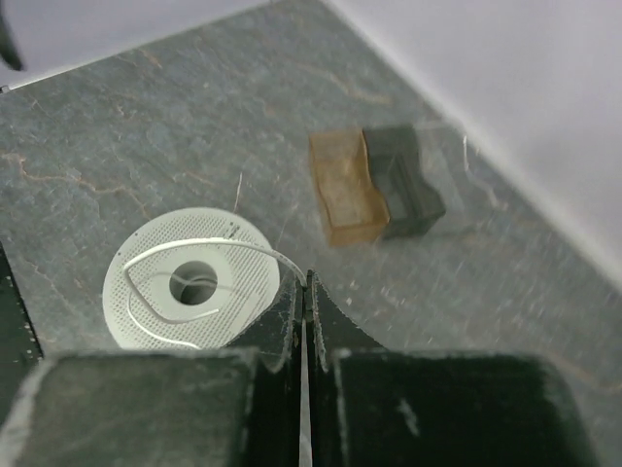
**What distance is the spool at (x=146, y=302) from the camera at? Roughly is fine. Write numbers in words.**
Forty-two centimetres

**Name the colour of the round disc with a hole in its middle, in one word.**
White

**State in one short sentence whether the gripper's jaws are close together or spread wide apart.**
The gripper's jaws are close together.

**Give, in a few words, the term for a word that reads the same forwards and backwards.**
A palindrome

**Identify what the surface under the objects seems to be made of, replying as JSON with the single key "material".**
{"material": "stone"}

